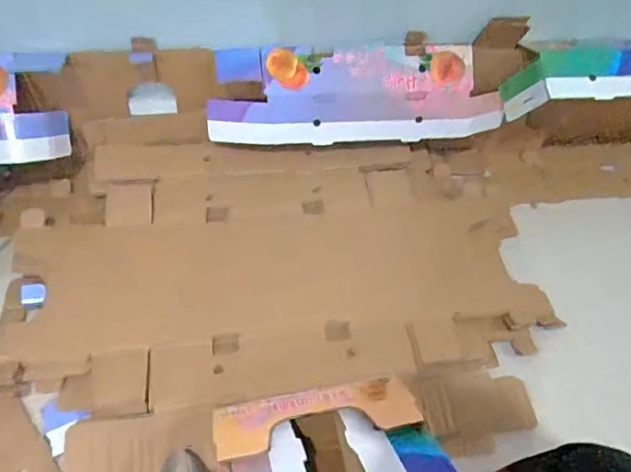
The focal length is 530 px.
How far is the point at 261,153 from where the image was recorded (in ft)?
3.437

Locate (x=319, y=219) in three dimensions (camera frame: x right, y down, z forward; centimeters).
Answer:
(0.8, -3.0, 99.0)

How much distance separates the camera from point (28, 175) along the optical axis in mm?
970

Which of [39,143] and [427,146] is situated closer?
[39,143]

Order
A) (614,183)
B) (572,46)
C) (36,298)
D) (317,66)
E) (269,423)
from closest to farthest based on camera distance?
(269,423), (36,298), (317,66), (572,46), (614,183)

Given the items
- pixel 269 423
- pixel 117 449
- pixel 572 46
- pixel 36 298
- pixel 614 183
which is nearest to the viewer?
pixel 269 423

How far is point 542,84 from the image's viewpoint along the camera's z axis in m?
0.949

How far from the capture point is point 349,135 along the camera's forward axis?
1.017m

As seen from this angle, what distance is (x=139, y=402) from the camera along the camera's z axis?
2.501 feet

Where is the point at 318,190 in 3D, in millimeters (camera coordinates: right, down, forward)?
(6, -87, 1015)

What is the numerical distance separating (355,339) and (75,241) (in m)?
0.508

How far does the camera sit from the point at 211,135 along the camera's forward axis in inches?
39.44

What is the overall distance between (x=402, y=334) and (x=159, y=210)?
1.592 ft

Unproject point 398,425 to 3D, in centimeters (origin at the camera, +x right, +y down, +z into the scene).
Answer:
(9.9, 22.5, 63.2)

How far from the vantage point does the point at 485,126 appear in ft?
3.412

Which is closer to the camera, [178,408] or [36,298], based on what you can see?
[178,408]

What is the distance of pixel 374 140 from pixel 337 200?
0.145m

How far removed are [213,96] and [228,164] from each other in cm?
14.0

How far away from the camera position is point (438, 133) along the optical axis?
104.7cm

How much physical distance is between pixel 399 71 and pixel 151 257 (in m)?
0.565

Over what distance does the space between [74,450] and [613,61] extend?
110.6cm

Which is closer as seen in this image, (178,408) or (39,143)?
(178,408)

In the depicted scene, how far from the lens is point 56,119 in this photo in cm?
94.0
